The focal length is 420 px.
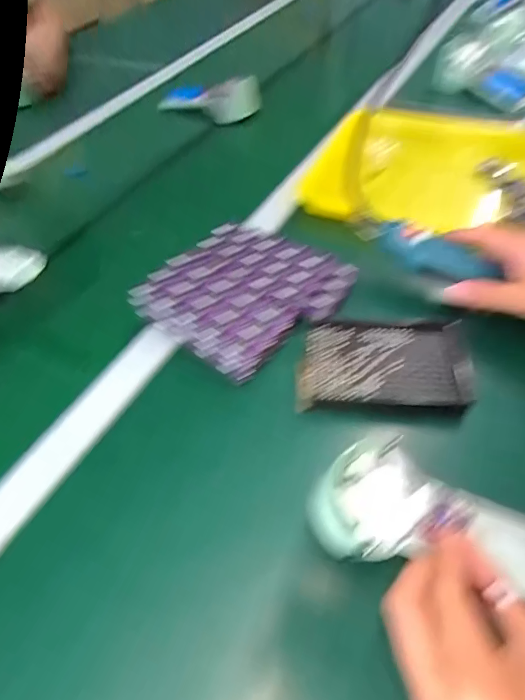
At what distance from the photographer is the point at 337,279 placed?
0.431 m

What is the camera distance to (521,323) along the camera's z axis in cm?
36.8

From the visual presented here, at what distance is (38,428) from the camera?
1.703 ft

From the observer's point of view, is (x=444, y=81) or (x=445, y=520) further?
(x=444, y=81)

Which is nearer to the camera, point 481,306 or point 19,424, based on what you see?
point 481,306

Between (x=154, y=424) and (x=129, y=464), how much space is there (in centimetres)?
7.1

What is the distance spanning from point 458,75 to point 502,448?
638mm

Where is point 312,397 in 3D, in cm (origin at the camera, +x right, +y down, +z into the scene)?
(4.3, 4.1, 36.0)

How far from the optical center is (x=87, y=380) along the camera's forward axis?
527 mm

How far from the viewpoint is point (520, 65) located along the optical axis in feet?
2.206

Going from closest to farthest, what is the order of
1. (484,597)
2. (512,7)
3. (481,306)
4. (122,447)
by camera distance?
(484,597), (481,306), (122,447), (512,7)

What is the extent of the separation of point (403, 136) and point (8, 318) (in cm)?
58.4

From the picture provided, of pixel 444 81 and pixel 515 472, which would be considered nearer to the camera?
pixel 515 472

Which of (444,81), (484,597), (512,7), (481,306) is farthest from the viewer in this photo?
(512,7)

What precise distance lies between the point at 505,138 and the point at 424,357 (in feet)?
1.399

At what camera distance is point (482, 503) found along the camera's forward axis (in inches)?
10.67

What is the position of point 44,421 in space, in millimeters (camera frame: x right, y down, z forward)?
(-272, 89, 520)

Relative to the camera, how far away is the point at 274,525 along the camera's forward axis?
0.666 m

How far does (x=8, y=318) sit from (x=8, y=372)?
67mm

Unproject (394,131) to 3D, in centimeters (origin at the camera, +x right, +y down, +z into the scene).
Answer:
(18.6, -30.8, 58.9)

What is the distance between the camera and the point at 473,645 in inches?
7.76

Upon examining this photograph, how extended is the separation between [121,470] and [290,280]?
412 mm

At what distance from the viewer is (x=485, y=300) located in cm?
37.5
